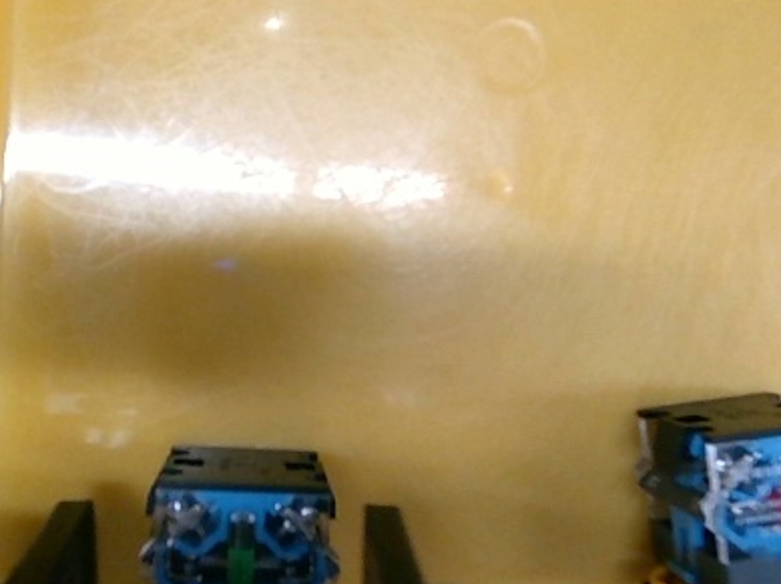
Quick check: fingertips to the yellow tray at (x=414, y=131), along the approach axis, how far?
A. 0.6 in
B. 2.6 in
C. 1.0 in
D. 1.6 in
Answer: A
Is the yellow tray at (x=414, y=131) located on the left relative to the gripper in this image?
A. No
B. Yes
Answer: A
